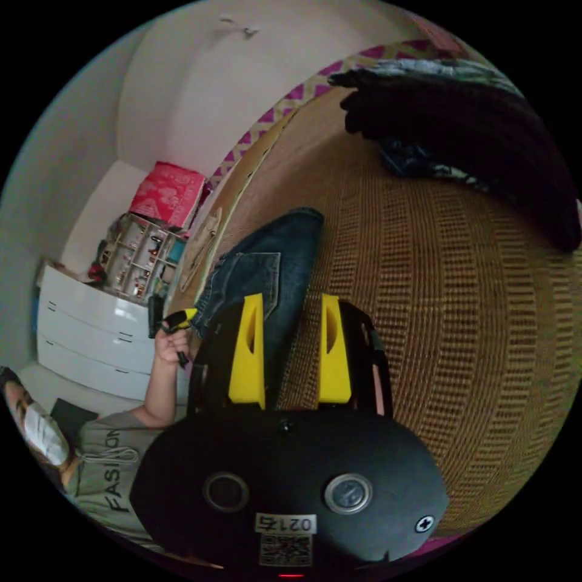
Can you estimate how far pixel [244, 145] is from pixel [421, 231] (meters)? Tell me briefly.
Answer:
Taking depth into account, pixel [421, 231] and pixel [244, 145] are 2.18 meters apart.
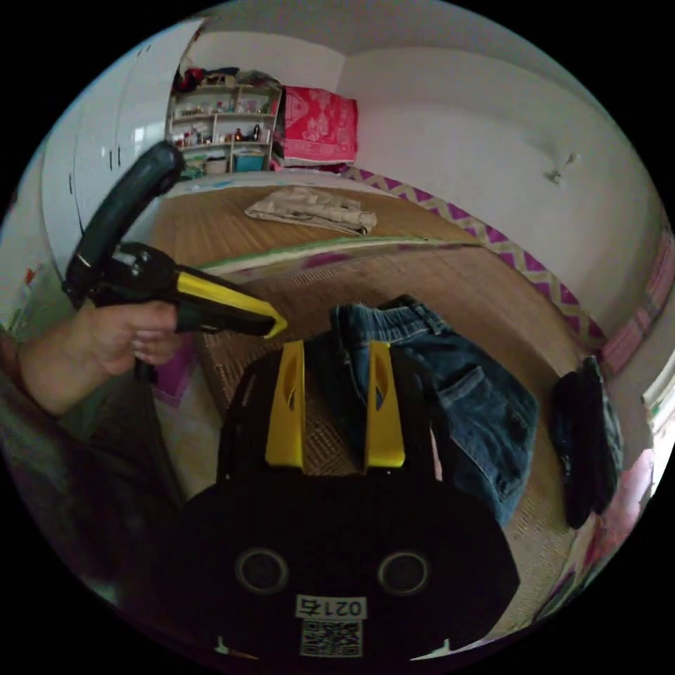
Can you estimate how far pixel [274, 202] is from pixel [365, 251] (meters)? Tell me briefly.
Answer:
Taking depth into account, pixel [365, 251] and pixel [274, 202] are 0.39 meters apart.
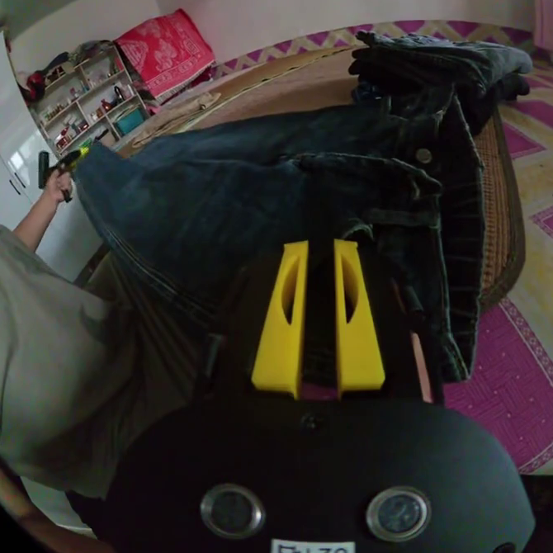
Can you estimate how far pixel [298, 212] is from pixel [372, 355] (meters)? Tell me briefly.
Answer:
Taking depth into account, pixel [372, 355] and pixel [298, 212] are 0.23 meters apart.
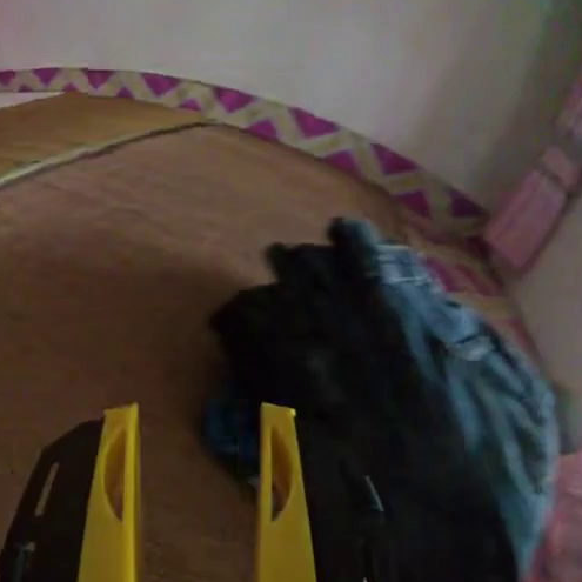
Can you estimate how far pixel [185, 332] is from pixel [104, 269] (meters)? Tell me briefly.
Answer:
Taking depth into account, pixel [104, 269] and pixel [185, 332] are 0.16 meters apart.
